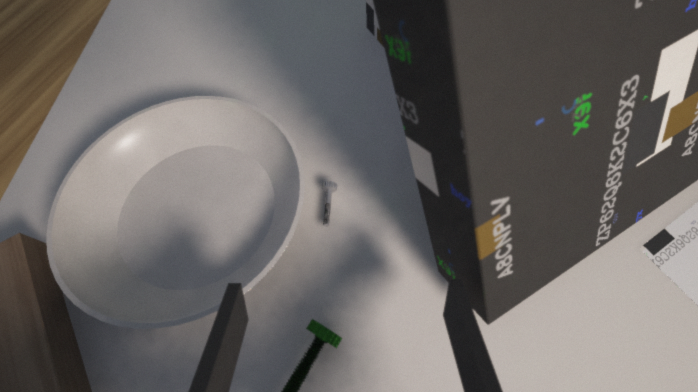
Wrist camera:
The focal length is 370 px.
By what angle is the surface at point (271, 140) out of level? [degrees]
49
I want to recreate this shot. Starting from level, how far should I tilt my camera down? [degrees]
64
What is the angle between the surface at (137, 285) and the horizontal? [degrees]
38
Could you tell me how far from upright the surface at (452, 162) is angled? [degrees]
0
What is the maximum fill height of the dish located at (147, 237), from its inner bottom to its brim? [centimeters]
2
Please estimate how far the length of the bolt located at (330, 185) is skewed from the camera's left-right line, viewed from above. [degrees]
86
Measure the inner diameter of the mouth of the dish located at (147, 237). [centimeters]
11
